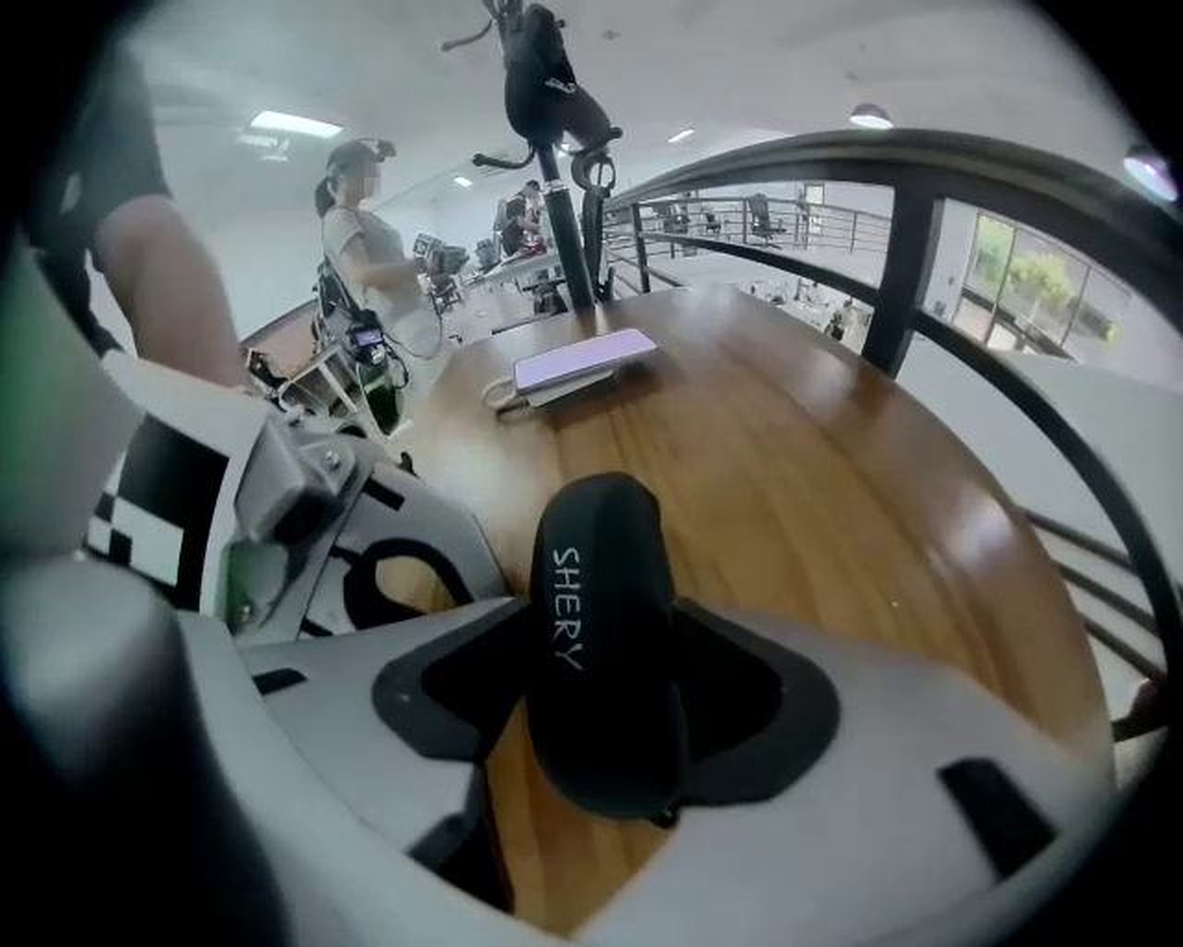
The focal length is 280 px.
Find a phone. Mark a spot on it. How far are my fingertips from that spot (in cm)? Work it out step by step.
Where the fingertips would meet: pixel (575, 599), depth ≈ 10.7 cm
Phone: pixel (588, 356), depth ≈ 29.6 cm
Forward = object depth − fingertip depth = 29.6 − 10.7 = 18.9 cm
Right of the fingertips ≈ 0.2 cm
Down from the fingertips ≈ -17.8 cm
Total distance = √(forward² + right² + down²) = √(18.9² + 0.2² + (-17.8)²) = 26.0 cm
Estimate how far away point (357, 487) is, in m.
0.09
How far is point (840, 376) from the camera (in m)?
0.23
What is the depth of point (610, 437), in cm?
24.0
